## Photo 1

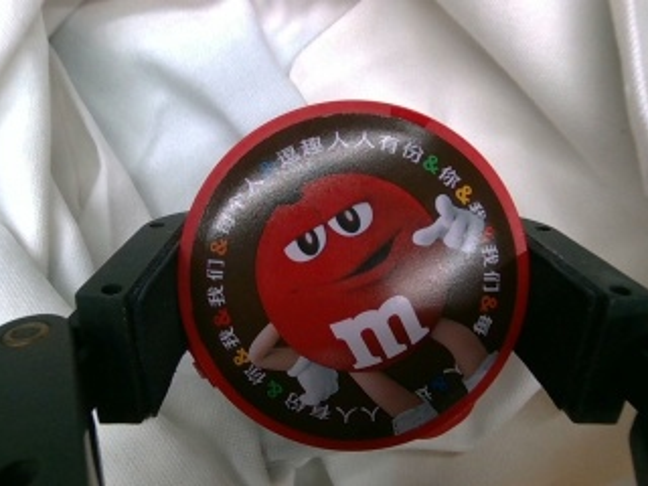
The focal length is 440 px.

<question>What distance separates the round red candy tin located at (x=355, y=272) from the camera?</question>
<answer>75 millimeters</answer>
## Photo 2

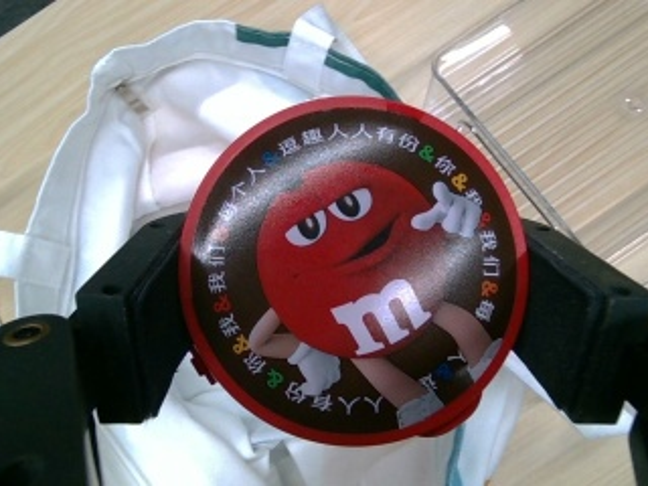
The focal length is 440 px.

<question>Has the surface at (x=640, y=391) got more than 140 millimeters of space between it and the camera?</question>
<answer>No</answer>
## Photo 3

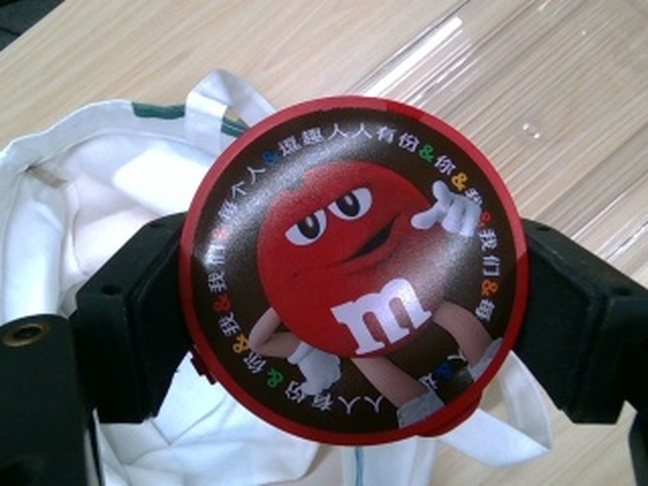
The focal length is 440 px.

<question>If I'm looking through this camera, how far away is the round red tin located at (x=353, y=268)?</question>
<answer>79 millimeters</answer>
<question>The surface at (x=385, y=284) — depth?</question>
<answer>79 millimeters</answer>
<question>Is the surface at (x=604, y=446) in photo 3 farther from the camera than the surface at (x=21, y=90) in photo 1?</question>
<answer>Yes</answer>
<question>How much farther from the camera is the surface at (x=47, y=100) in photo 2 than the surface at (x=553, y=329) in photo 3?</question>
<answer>270 millimeters</answer>
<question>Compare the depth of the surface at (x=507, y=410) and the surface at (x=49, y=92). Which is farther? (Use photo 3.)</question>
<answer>The surface at (x=49, y=92)</answer>
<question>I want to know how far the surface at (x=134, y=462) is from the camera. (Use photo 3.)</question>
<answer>276 millimeters</answer>
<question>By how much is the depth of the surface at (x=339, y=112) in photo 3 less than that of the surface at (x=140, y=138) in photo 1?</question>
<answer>87 millimeters</answer>
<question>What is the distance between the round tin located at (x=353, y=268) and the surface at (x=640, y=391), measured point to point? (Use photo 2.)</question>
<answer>50 millimeters</answer>
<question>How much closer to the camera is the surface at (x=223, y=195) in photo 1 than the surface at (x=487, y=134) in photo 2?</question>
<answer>234 millimeters</answer>
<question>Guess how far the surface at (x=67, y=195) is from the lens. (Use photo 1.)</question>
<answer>142 millimeters</answer>
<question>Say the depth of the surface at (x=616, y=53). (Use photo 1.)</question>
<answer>124 millimeters</answer>
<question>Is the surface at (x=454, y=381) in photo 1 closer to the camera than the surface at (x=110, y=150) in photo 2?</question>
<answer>Yes</answer>
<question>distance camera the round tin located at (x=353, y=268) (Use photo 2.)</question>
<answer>80 millimeters</answer>
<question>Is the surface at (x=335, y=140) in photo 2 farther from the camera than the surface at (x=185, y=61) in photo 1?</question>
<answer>No</answer>
